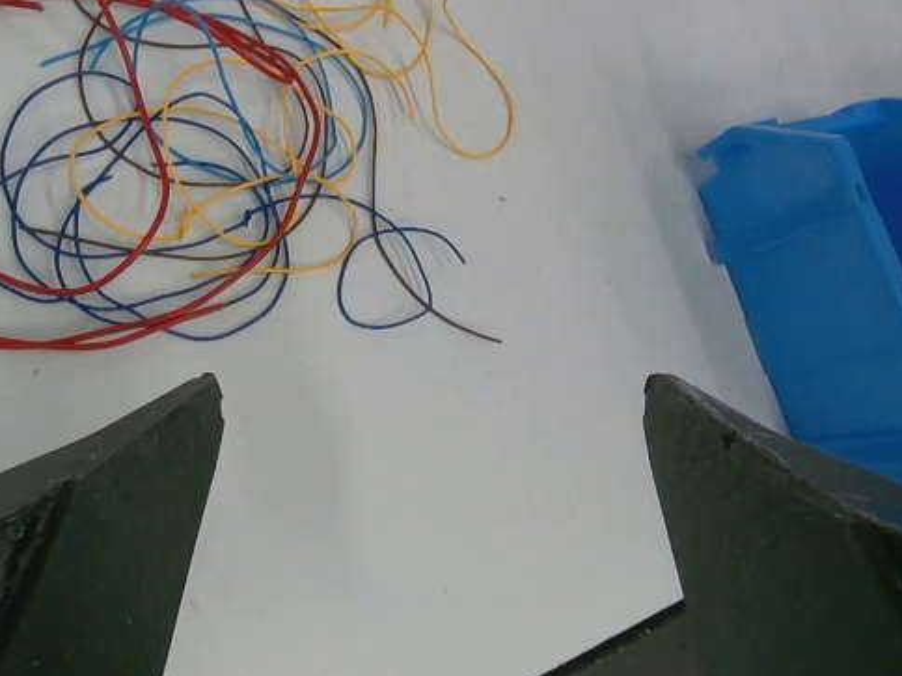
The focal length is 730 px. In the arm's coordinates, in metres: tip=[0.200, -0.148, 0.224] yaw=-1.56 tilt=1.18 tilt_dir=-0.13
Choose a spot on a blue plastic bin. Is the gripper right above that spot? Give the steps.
Blue plastic bin: at (869, 222)
Where the gripper would land: (279, 457)
Offset right in the image ≈ 0.276 m
Offset up in the image ≈ 0.116 m
Image right, in the arm's axes = (cos(yaw), sin(yaw)) = (cos(-1.56), sin(-1.56)) = (0.011, -1.000)
Image up, in the arm's axes = (-sin(yaw), cos(yaw)) = (1.000, 0.011)
Move = offset right × image right + offset up × image up = 0.276 × (0.011, -1.000) + 0.116 × (1.000, 0.011) = (0.119, -0.275) m
Target = tip + move = (0.200, -0.148) + (0.119, -0.275) = (0.319, -0.423) m
Length of the move = √(0.119² + (-0.275)²) = 0.300 m
Lined up (within 0.02 m)? 0.300 ≥ 0.02, so no
